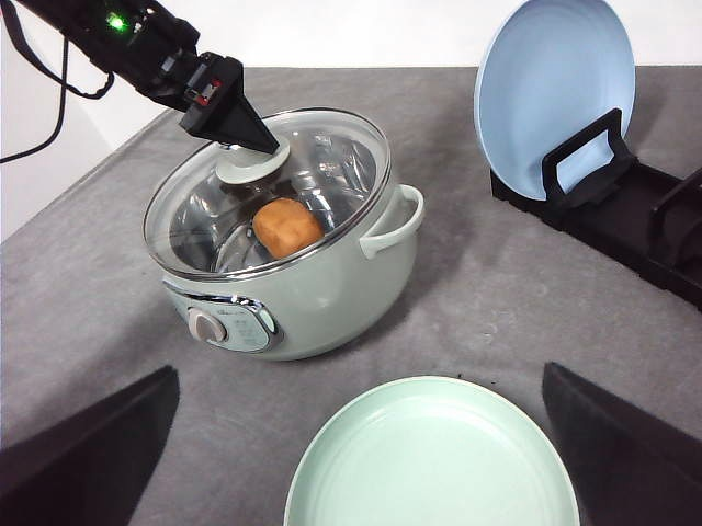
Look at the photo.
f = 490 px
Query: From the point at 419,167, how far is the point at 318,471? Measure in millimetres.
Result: 404
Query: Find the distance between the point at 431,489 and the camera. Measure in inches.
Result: 14.4
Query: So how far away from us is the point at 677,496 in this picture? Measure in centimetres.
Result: 7.2
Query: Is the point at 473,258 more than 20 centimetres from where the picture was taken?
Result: yes
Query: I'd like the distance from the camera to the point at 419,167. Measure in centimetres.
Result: 64.9
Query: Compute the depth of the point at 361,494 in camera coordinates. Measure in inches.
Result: 14.8
